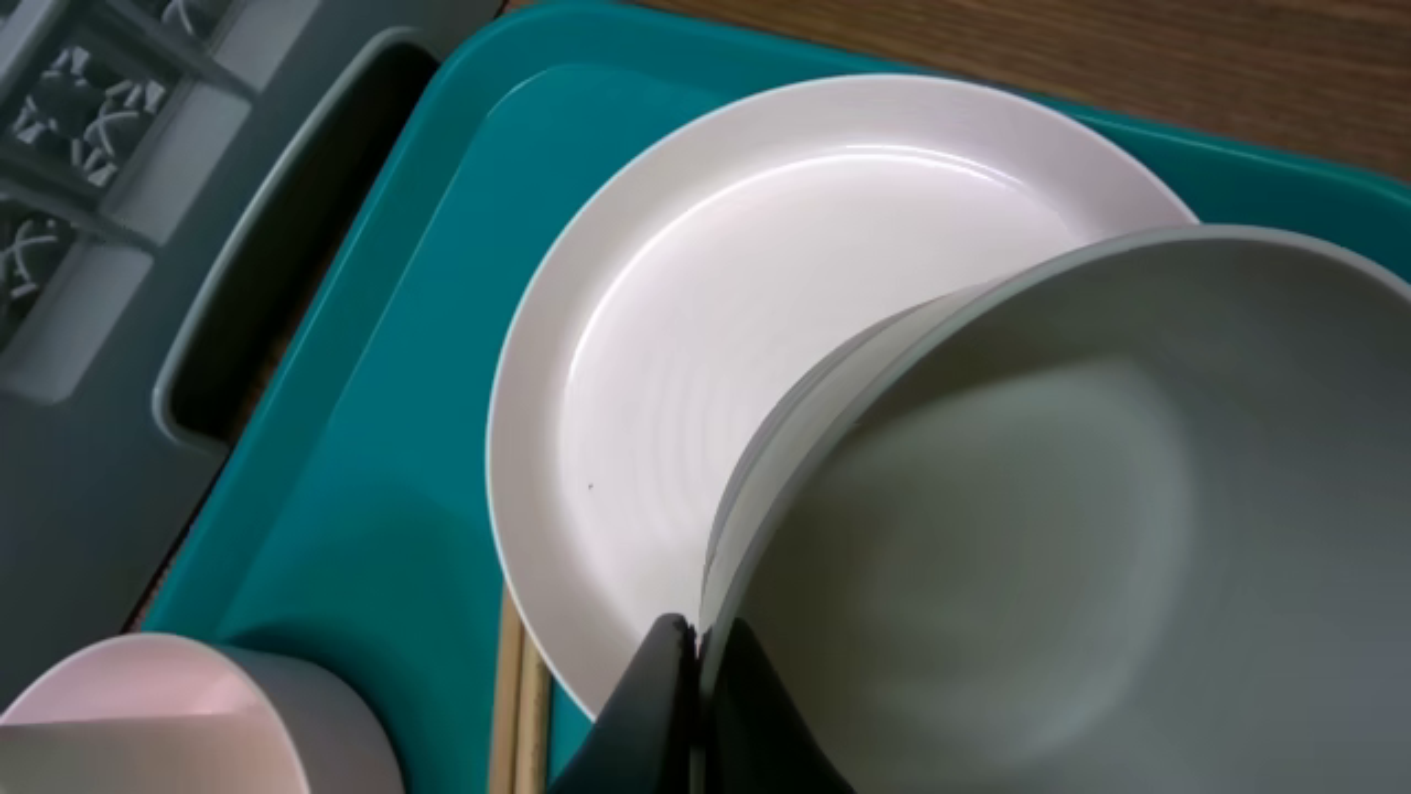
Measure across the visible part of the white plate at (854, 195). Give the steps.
True size ~ 17.5 cm
Opposite edges: (496, 533), (1025, 99)
Apparent size = sqrt((1025 - 496)**2 + (533 - 99)**2) = 684 px
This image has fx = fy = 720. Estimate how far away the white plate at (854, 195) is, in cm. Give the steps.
Depth = focal length * true size / apparent size = 720 * 17.5 / 684 = 18.4 cm
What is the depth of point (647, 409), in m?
0.201
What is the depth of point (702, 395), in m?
0.199
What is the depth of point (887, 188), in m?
0.194
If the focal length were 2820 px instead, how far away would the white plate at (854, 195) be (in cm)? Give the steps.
Depth = focal length * true size / apparent size = 2820 * 17.5 / 684 = 72.1 cm
